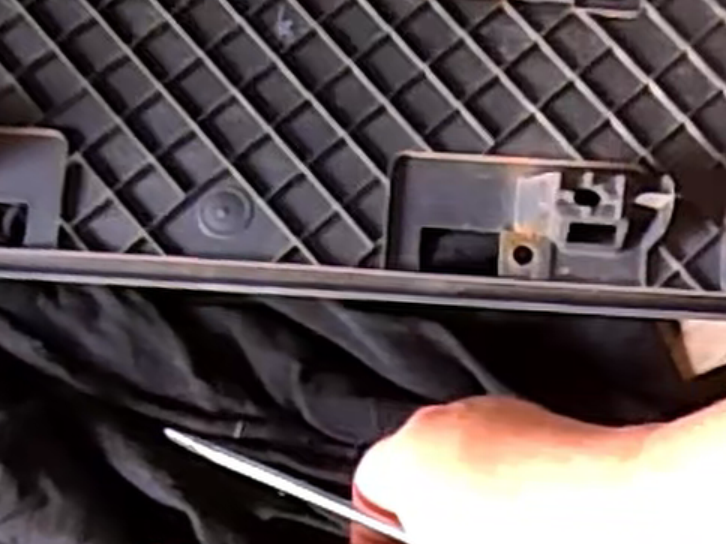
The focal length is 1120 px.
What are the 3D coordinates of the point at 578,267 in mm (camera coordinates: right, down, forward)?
(80, -2, 412)

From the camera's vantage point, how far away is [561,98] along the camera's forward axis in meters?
0.417

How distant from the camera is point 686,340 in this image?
0.436m

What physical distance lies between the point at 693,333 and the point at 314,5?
0.195m

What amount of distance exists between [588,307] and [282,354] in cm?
11.5

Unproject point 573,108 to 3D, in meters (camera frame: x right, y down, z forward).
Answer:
(0.079, -0.061, 0.416)

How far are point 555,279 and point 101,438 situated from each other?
0.569 feet

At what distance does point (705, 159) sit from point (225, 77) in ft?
0.598

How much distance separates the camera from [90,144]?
428 mm

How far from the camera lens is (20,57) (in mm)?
435

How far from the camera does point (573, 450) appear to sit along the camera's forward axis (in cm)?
26.4

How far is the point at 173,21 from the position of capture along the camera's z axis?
0.435 meters

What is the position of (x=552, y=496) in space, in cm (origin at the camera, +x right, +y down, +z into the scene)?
(4.5, 5.3, 26.0)

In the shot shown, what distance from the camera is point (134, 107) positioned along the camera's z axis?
43.0 cm

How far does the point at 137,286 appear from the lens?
424 millimetres

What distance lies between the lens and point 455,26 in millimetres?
426
